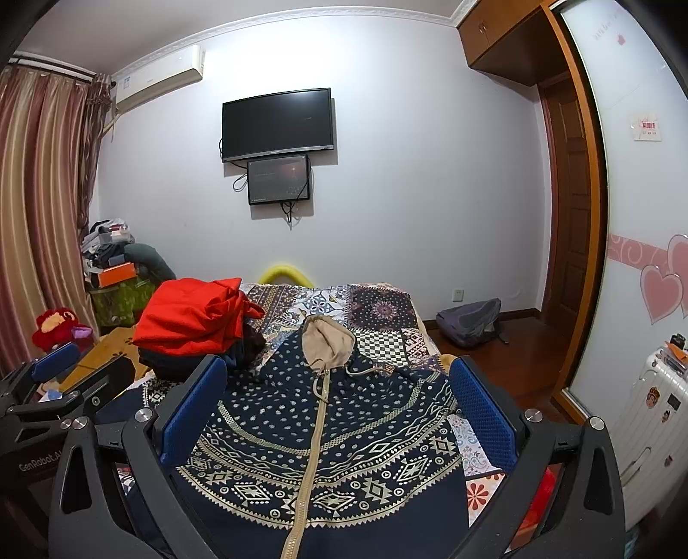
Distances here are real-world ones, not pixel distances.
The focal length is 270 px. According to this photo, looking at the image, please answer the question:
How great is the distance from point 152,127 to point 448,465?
2.366 m

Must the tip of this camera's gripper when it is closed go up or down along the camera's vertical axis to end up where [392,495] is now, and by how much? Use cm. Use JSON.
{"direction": "down", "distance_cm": 20.5}

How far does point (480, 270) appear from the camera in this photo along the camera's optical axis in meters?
1.742

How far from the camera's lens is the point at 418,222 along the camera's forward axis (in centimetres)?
164.1

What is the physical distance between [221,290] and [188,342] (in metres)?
0.132

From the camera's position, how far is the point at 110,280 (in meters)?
1.207

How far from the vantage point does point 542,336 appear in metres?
1.534

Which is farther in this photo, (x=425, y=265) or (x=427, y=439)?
(x=425, y=265)

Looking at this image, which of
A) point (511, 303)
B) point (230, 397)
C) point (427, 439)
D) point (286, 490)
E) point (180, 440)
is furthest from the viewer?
point (511, 303)

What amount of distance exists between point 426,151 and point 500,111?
793mm

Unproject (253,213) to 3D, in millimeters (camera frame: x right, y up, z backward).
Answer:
(-530, 457, -1612)

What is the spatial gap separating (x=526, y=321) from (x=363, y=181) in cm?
171.0

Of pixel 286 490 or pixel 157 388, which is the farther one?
pixel 157 388

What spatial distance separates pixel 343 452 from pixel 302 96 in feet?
5.701

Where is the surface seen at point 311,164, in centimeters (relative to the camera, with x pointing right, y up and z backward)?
(-15.4, 74.5, -152.7)

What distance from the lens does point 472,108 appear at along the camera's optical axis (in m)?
1.400

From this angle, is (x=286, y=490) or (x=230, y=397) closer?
(x=286, y=490)

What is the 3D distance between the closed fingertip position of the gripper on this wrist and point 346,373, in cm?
45.9

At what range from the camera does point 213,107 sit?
1380 millimetres

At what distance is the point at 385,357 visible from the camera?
704 millimetres

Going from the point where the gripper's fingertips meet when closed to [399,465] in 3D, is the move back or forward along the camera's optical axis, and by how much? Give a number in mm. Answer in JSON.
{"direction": "forward", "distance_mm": 139}

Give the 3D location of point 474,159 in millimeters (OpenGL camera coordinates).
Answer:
(959, 867, -1512)

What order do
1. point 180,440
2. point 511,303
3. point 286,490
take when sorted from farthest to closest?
point 511,303, point 286,490, point 180,440

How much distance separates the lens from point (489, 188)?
157.0cm

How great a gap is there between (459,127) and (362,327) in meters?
1.553

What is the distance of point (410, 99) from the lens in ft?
4.587

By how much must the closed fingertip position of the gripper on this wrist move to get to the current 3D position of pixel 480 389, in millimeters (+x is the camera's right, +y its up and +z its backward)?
(54, -3, 44)
